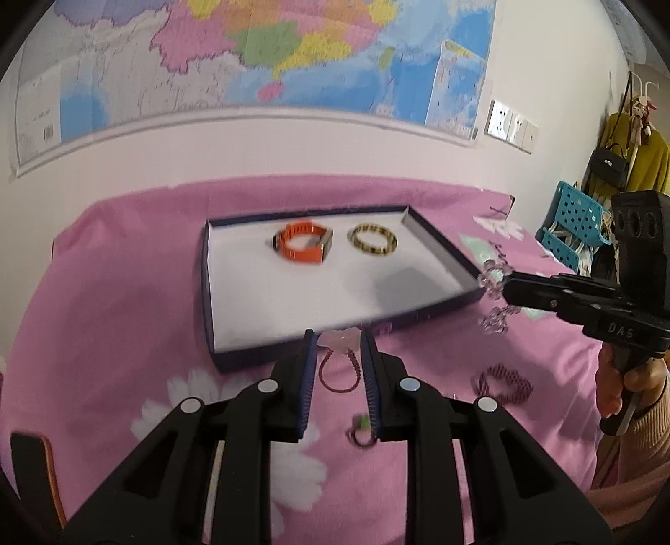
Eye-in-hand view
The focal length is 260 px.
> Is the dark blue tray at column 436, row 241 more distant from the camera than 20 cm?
yes
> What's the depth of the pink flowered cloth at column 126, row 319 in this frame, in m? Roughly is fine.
0.19 m
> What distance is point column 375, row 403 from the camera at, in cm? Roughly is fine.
8 cm
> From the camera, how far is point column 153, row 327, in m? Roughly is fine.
0.19 m
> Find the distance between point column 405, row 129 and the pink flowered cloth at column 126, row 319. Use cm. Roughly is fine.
49 cm
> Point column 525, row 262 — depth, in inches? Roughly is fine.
15 in
